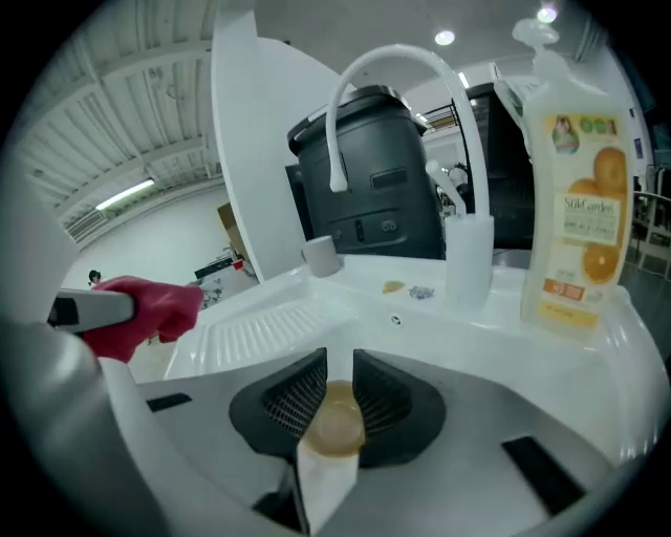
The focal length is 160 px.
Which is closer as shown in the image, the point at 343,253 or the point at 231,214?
the point at 343,253

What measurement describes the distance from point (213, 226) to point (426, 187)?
4.29m

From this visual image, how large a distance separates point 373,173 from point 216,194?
4.24 metres

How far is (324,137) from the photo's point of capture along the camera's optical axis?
52.3 cm

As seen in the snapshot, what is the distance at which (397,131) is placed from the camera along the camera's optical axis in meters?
0.42

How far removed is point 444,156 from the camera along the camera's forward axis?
3049 mm

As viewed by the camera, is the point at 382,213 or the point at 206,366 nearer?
the point at 206,366

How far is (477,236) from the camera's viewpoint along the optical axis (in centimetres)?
13.7

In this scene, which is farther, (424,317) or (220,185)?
(220,185)

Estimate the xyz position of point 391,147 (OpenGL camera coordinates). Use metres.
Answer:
(0.175, 0.426, -0.444)

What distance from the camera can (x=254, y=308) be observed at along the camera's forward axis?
38.1 centimetres

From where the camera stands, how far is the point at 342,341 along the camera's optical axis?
305 millimetres

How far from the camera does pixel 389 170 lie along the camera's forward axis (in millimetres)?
477

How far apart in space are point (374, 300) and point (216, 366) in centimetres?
29.9

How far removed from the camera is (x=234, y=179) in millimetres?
504

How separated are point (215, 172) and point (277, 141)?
3550 millimetres

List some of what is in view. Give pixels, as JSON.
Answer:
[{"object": "soap bottle", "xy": [576, 200]}]

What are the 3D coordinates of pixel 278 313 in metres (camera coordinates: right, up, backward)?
(-0.155, -0.101, -0.378)
